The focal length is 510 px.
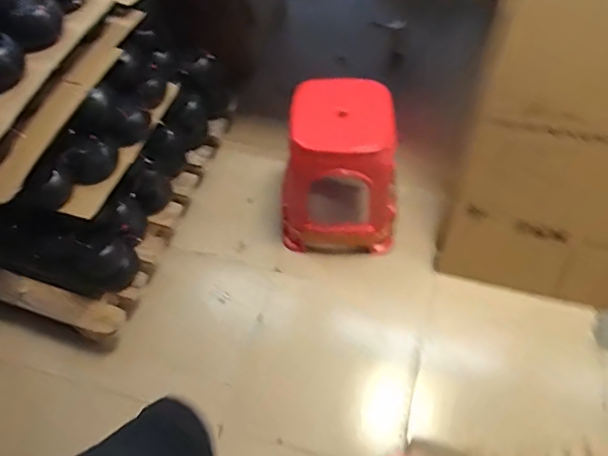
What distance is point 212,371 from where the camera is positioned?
144.8cm

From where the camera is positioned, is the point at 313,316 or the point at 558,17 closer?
the point at 558,17

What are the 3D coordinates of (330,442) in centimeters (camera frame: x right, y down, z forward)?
(6.8, 55.2, 130.8)

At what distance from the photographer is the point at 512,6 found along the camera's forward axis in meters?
1.14

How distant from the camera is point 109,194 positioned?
1.30 m

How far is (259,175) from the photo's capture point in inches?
72.29

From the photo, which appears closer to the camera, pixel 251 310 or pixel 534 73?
pixel 534 73

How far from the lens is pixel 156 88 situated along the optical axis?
1425mm

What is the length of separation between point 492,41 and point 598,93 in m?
0.27

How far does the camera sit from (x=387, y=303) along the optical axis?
156.3cm

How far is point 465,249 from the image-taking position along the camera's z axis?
1485 millimetres

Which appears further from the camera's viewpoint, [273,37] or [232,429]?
[273,37]

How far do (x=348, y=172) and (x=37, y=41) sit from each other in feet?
2.72

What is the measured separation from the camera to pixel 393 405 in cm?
136.7

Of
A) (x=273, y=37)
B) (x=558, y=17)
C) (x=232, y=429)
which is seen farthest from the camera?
(x=273, y=37)

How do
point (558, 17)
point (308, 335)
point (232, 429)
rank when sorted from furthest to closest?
point (308, 335) → point (232, 429) → point (558, 17)

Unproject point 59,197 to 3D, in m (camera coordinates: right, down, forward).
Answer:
(-0.612, -0.078, 1.263)

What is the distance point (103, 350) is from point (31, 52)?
2.703 feet

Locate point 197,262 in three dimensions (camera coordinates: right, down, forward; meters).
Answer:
(-0.332, 0.107, 1.580)

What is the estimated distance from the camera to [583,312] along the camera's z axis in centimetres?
145.5

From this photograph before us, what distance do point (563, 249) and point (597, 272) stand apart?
0.11 meters

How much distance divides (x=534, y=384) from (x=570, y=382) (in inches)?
3.61

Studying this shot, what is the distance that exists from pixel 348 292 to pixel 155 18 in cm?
122.1
